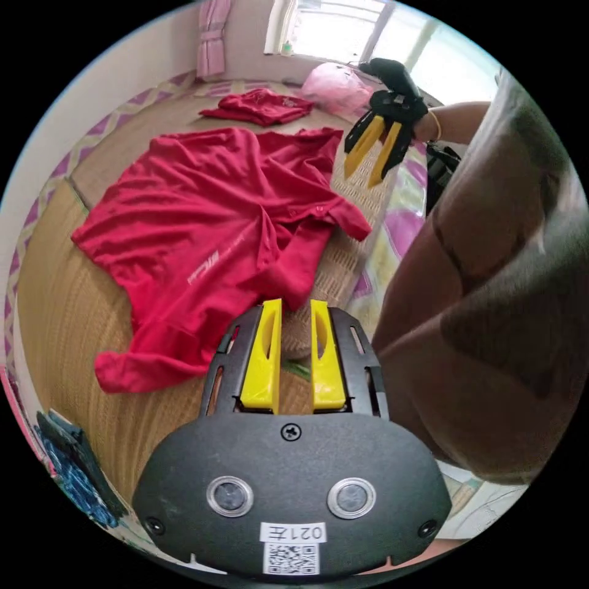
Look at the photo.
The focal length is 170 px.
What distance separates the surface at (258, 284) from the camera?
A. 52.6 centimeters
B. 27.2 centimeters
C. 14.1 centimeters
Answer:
B. 27.2 centimeters
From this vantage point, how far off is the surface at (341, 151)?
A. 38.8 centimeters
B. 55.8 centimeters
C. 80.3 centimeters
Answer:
A. 38.8 centimeters
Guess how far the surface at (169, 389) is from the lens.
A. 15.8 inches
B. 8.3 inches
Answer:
B. 8.3 inches
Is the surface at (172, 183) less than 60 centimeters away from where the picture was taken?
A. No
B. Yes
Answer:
B. Yes
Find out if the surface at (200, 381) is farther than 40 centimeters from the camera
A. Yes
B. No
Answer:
B. No
